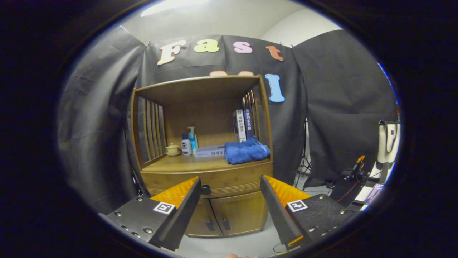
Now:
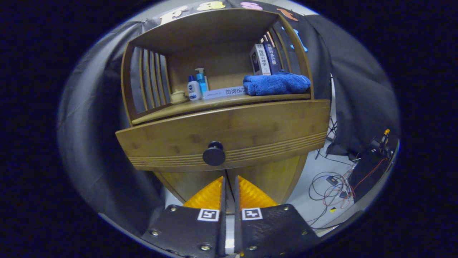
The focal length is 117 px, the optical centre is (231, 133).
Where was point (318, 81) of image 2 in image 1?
[290, 131]
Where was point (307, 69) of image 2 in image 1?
[269, 140]
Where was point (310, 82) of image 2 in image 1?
[270, 151]
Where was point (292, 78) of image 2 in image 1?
[256, 151]
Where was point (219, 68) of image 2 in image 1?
[207, 127]
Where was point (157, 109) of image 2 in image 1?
[157, 159]
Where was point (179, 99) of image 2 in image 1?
[174, 152]
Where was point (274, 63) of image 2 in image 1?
[249, 128]
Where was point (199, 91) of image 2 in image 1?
[190, 148]
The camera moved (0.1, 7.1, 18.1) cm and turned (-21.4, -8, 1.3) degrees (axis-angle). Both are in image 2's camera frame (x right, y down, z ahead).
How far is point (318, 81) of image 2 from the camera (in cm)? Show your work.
Same point in image 1: (290, 131)
Lens distortion: too large to triangulate
Depth by eye ≈ 64.5 cm
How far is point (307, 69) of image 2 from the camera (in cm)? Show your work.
Same point in image 1: (269, 140)
Lens distortion: too large to triangulate
Depth by eye ≈ 23.0 cm
